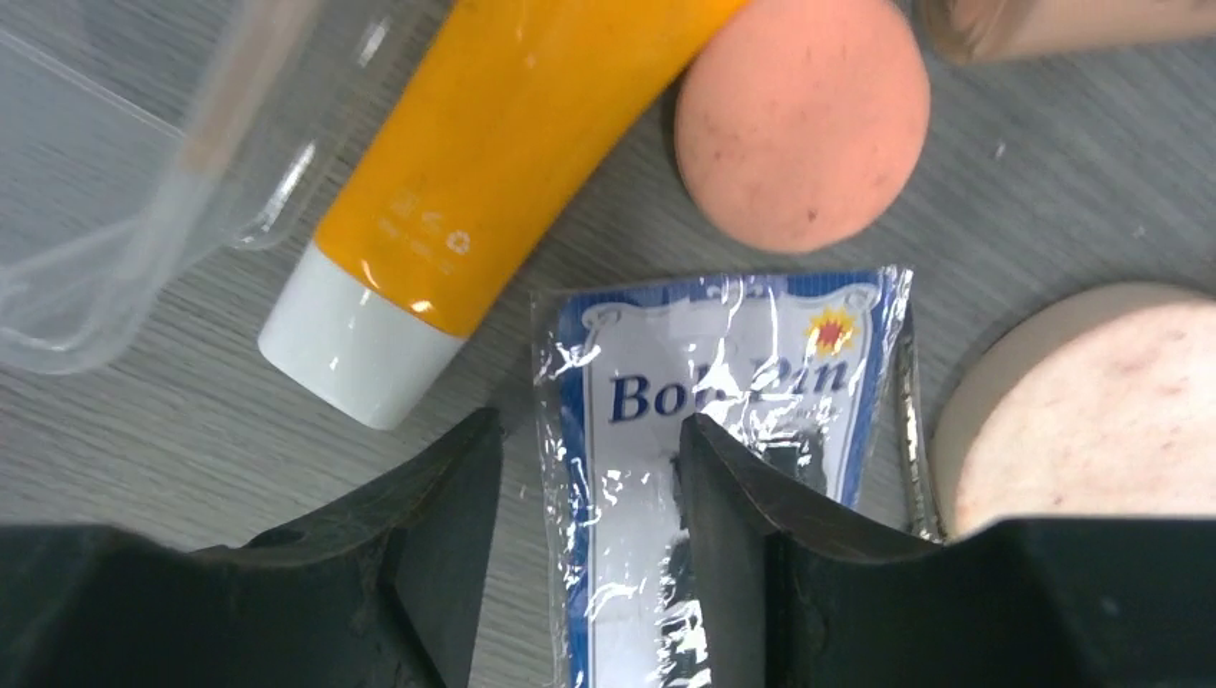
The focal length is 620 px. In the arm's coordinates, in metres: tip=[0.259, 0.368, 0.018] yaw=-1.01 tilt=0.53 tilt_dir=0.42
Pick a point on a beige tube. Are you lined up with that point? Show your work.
Beige tube: at (1011, 39)
Where the gripper would land: (587, 422)
Gap right in the picture ≈ 0.071 m
Gap up in the picture ≈ 0.083 m
Picture right, in the arm's axes = (cos(yaw), sin(yaw)) = (cos(-1.01), sin(-1.01)) = (0.532, -0.847)
Picture up, in the arm's axes = (-sin(yaw), cos(yaw)) = (0.847, 0.532)
Move = gap right × picture right + gap up × picture up = 0.071 × (0.532, -0.847) + 0.083 × (0.847, 0.532) = (0.108, -0.016) m
Target = tip + move = (0.259, 0.368) + (0.108, -0.016) = (0.367, 0.352) m
Distance to move = √(0.108² + (-0.016)²) = 0.109 m
Lined up (within 0.02 m)? 0.109 ≥ 0.02, so no
